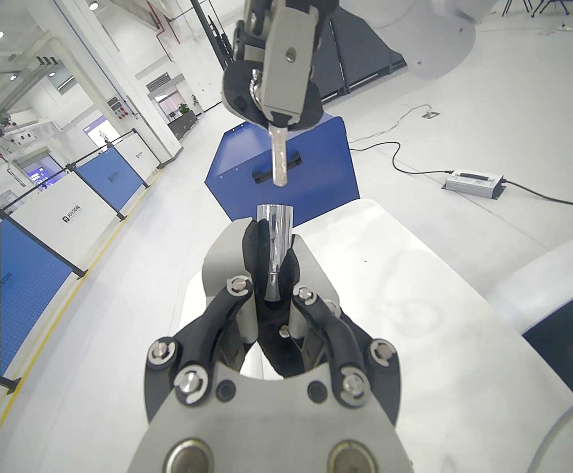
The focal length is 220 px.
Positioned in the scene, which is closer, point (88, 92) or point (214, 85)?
point (88, 92)

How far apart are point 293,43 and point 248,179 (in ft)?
1.744

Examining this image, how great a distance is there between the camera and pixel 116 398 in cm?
119.1

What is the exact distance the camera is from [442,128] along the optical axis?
1.796m

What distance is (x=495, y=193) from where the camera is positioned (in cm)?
109.0

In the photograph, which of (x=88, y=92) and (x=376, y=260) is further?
(x=88, y=92)

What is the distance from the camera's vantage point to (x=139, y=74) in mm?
5288

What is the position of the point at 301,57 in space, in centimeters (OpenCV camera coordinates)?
(1.3, -8.8, 9.9)

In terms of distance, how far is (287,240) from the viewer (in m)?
0.110

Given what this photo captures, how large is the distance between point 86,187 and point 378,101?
470.2 centimetres

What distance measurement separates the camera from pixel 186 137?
21.987ft

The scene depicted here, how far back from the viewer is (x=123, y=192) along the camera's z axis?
13.816 ft

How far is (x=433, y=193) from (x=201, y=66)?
6948 millimetres

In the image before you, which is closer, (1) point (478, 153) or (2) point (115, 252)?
(1) point (478, 153)

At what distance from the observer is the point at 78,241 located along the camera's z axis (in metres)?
2.988

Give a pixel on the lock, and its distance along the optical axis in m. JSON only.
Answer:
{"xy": [273, 244], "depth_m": 0.108}

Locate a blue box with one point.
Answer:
(289,166)

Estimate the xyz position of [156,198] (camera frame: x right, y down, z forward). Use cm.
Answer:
(-222.1, -80.2, 400.8)

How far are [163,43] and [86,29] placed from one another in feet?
6.567
